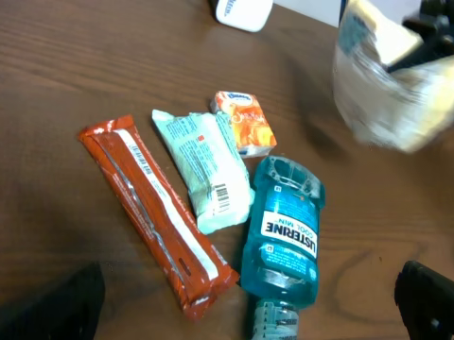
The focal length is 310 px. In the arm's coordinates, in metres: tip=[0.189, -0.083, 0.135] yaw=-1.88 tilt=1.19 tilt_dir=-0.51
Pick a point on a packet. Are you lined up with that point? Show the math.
Packet: at (200, 275)
Spot straight below the gripper: below the picture
Error right in the picture: about 0.028 m
Error up in the picture: about 0.051 m
Picture right, in the arm's axes = (cos(yaw), sin(yaw)) = (cos(-1.88), sin(-1.88)) = (-0.304, -0.953)
Picture up, in the arm's axes = (-sin(yaw), cos(yaw)) = (0.953, -0.304)
Move = error right * picture right + error up * picture up = 0.028 * (-0.304, -0.953) + 0.051 * (0.953, -0.304) = (0.040, -0.042) m
Target = tip + move = (0.189, -0.083) + (0.040, -0.042) = (0.229, -0.125) m
Distance to move = sqrt(0.040^2 + (-0.042)^2) = 0.058 m
Lined up (within 0.02 m)? 0.058 >= 0.02, so no
